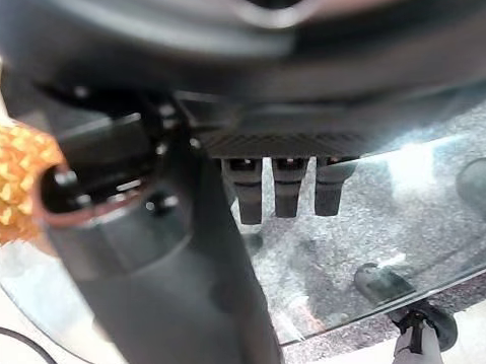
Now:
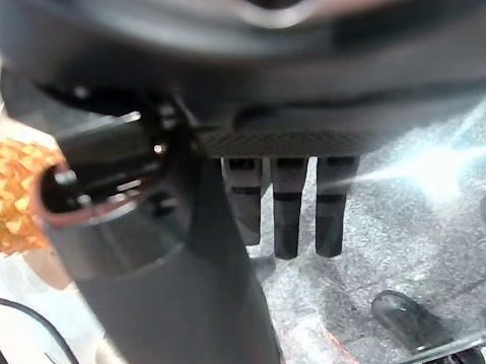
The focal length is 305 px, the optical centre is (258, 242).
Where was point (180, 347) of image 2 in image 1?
on the gripper
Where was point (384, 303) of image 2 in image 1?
[365, 275]
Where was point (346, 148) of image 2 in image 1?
on the gripper
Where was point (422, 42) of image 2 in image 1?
on the gripper
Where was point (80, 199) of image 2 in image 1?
on the gripper
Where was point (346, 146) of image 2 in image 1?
on the gripper
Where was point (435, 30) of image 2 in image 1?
on the gripper
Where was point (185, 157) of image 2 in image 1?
on the gripper
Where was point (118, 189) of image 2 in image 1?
on the gripper
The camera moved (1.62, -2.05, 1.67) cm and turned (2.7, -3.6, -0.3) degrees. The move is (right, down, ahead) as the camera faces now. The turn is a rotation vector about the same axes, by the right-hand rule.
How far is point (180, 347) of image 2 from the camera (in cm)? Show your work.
Match in image 1: it moves with the camera, so can't triangulate
Estimated depth ≈ 7.3 cm
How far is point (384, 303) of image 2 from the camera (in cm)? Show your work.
Match in image 1: (365, 275)
Lens distortion: small
Without the rotation = (365, 275) rotated by (-2.7, 3.6, 0.3) degrees = (388, 291)
Parallax in y = 291 - 303 = -12 px
Pixels from centre = 291 - 242 = 49 px
Depth = (focal length × move down - pixels from centre × move ahead) / parallax = (305 × (-2.05) - 49 × 1.67) / (-12) = (-625.25 - 81.83) / (-12) = -707.08 / (-12) = 58.9 cm
